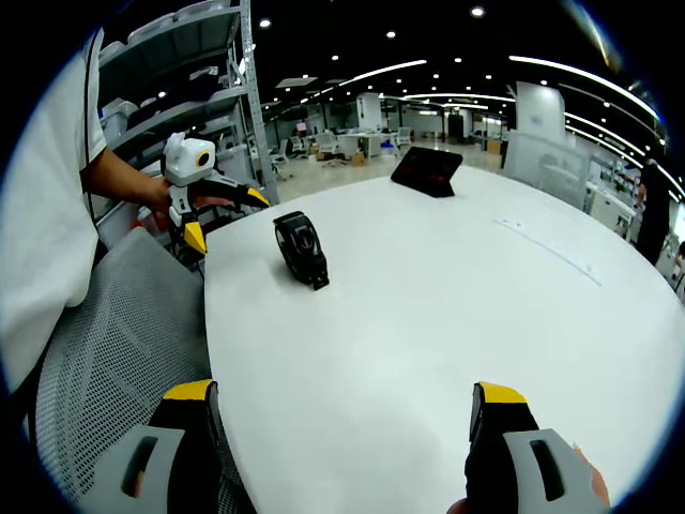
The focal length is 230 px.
1. Give the depth of the spot at pixel 282,190 relative to the camera. Use cm. Number only.
324.1
2. Looking from the camera, how much further away is the spot at pixel 243,129 than the spot at pixel 528,308 in cm? Number only.
103.9
3. camera distance: the spot at pixel 528,375 less than the spot at pixel 463,208? Answer yes or no.
yes
4. What's the distance from my viewpoint to the spot at pixel 358,401 in cm? Number only.
17.1
5. Camera distance of the spot at pixel 466,335 in cm? Number only.
20.6
6. how far away is the spot at pixel 528,375 from the spot at pixel 358,401
Use cm. Number only.
17.1
